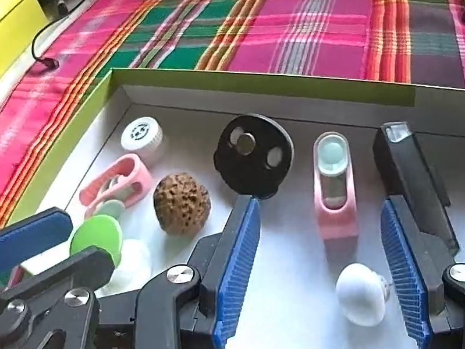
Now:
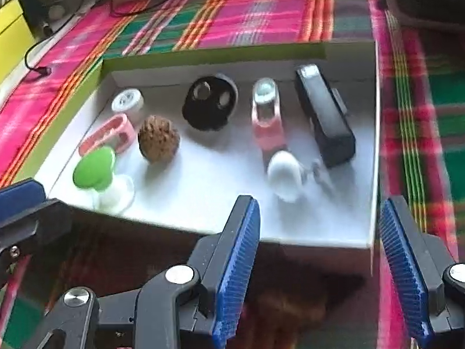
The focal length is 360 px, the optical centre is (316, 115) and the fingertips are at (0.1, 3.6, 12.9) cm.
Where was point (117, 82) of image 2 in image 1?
[131, 98]
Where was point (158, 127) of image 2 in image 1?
[180, 195]
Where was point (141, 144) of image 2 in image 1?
[159, 213]
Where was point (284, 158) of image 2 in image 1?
[363, 274]
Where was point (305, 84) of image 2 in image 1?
[393, 152]
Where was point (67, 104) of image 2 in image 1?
[72, 120]
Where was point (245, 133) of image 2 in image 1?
[299, 203]
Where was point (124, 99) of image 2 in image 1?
[137, 132]
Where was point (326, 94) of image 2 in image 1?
[423, 174]
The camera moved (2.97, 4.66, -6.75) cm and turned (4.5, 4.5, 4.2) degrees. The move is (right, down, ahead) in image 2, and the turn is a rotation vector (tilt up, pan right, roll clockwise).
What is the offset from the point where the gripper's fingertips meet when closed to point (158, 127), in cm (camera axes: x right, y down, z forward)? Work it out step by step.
Same point in image 1: (180, 195)
Lens distortion: large, but it mostly cancels out here
With the camera's turn undone = (180, 195) rotated by (-4.5, -4.5, -4.2) degrees = (151, 240)
Parallax in y = 240 - 127 = 113 px
Pixels from centre = 240 - 115 = 125 px
Depth = (focal length * move down - pixels from centre * move ahead) / parallax = (360 * 4.66 - 125 * (-6.75)) / 113 = (1677.6 - (-843.75)) / 113 = 2521.35 / 113 = 22.3 cm
Right of the camera ≈ -10.5 cm
Down from the camera ≈ 0.8 cm
From the fingertips = (right, down, depth) - fingertips = (-10.5, 0.8, 22.3) - (0.1, 3.6, 12.9) = (-10.6, -2.8, 9.4) cm
Between the fingers? no
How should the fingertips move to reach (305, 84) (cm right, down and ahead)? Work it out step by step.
Same point in image 1: (393, 152)
Lens distortion: small
With the camera's turn undone = (393, 152) rotated by (-4.5, -4.5, -4.2) degrees = (368, 175)
Parallax in y = 175 - 84 = 91 px
Pixels from centre = 175 - 115 = 60 px
Depth = (focal length * move down - pixels from centre * move ahead) / parallax = (360 * 4.66 - 60 * (-6.75)) / 91 = (1677.6 - (-405)) / 91 = 2082.6 / 91 = 22.9 cm
Right of the camera = (x - centre x) * depth / focal length = (305 - 316) * 22.9 / 360 = -0.7 cm
Down from the camera = (y - centre y) * depth / focal length = (84 - 115) * 22.9 / 360 = -2.0 cm
From the fingertips = (right, down, depth) - fingertips = (-0.7, -2.0, 22.9) - (0.1, 3.6, 12.9) = (-0.8, -5.6, 10.0) cm
Between the fingers? no
